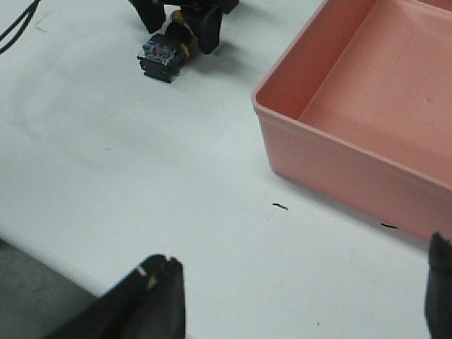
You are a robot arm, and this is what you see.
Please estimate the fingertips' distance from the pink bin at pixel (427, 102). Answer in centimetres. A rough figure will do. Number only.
41
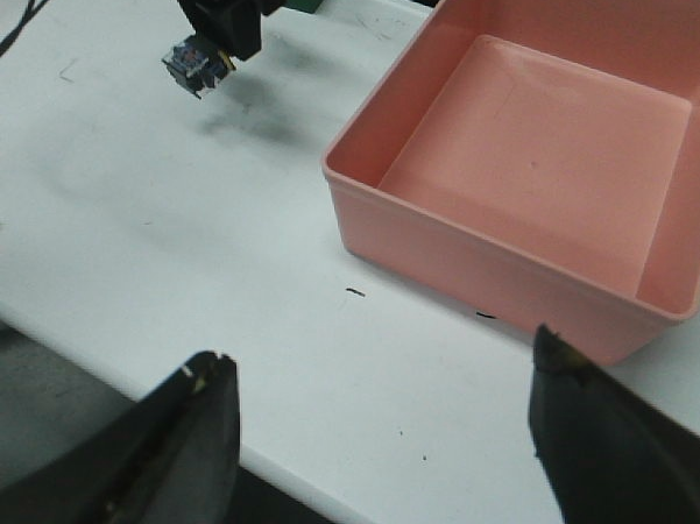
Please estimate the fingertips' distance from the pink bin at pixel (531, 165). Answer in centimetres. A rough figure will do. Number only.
41
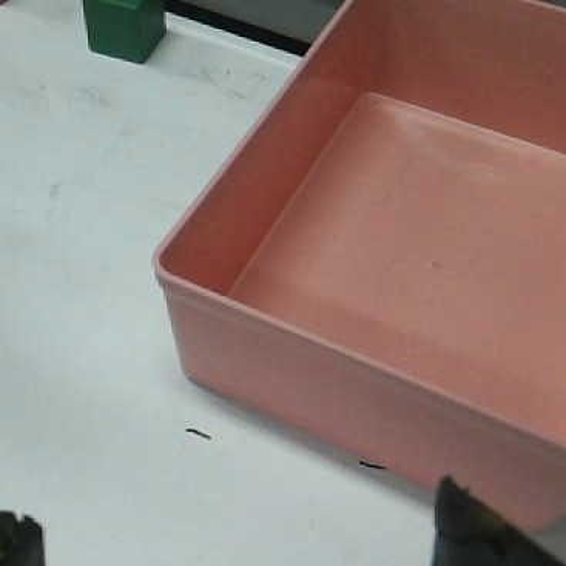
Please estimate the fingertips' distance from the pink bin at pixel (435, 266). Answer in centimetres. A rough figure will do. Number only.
42
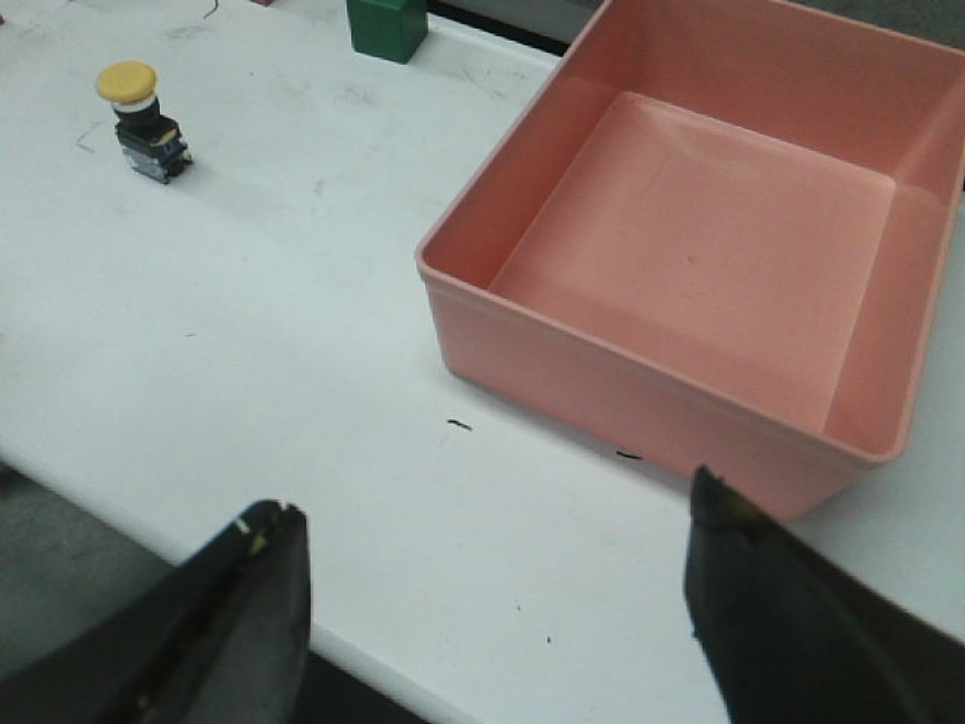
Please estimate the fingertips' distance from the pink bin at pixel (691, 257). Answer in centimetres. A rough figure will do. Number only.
42
